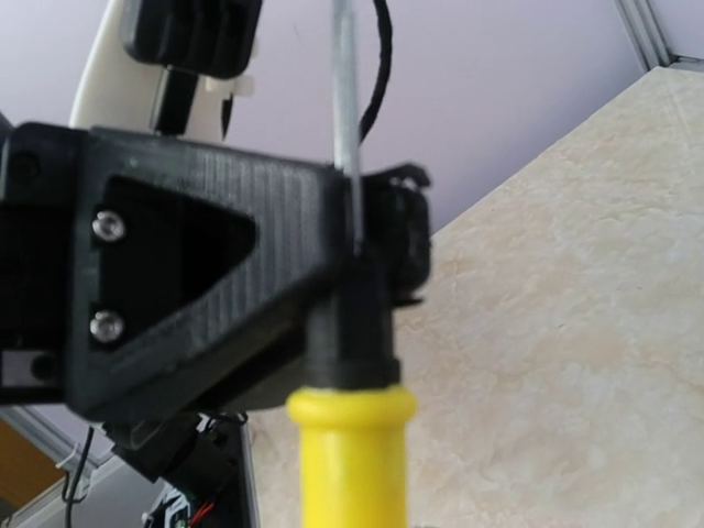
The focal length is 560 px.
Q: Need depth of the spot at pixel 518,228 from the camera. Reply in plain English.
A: The camera is 0.609 m from the spot at pixel 518,228.
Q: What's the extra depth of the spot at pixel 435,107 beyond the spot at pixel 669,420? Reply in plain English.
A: Depth difference is 0.361 m.
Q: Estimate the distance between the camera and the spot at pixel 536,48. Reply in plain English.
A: About 0.694 m from the camera.
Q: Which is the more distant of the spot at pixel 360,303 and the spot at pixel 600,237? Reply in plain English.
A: The spot at pixel 600,237.
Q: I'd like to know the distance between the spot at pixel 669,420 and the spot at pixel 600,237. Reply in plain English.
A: That's roughly 0.223 m.
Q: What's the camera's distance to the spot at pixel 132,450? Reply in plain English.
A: Close to 0.479 m.
